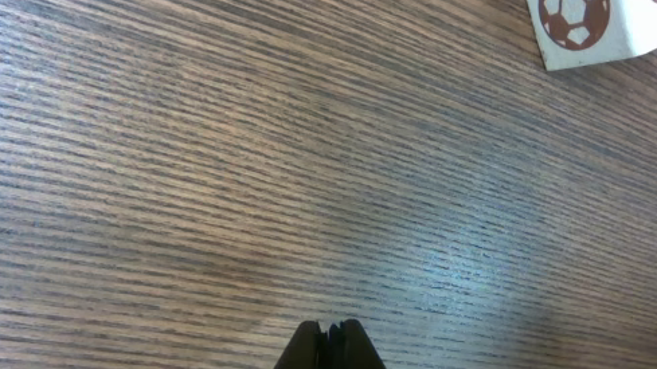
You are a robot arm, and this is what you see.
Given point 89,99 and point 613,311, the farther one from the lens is point 613,311.
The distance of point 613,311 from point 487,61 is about 0.10m.
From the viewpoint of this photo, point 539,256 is 0.14m away.
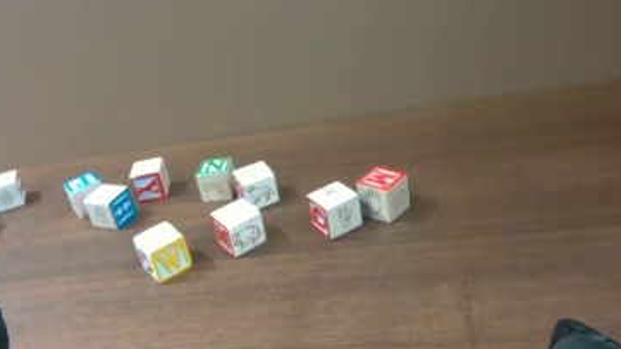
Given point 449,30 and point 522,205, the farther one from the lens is point 449,30.
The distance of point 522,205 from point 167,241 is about 0.27m.
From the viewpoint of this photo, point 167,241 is 0.42m away.
